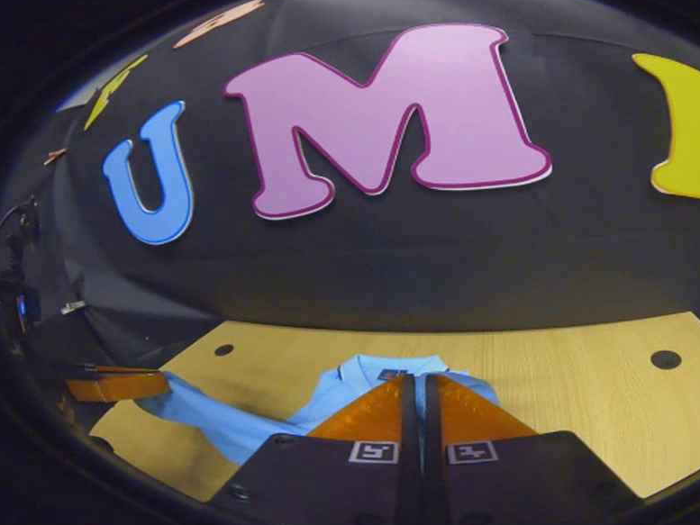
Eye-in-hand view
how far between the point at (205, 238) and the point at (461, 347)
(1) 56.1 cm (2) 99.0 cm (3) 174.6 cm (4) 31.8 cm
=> 1
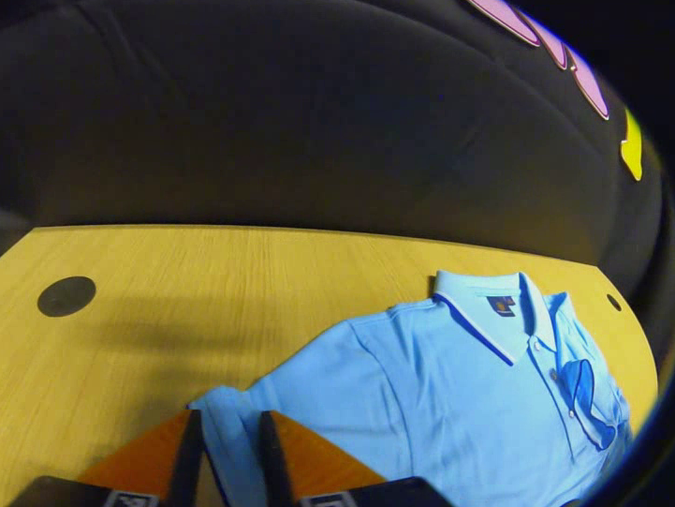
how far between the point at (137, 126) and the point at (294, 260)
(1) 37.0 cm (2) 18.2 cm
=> 2
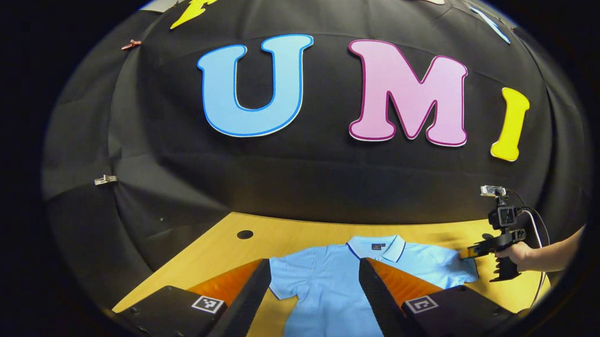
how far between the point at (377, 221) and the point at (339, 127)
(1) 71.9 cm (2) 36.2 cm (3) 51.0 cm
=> 2
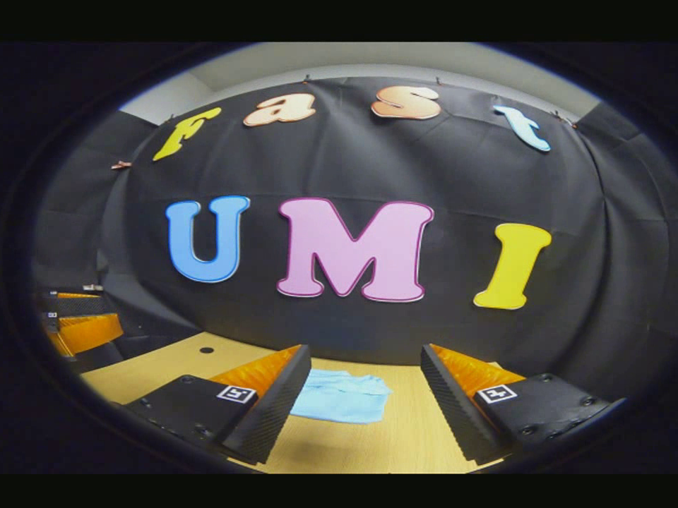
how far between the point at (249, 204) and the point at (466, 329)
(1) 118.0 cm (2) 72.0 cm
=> 2
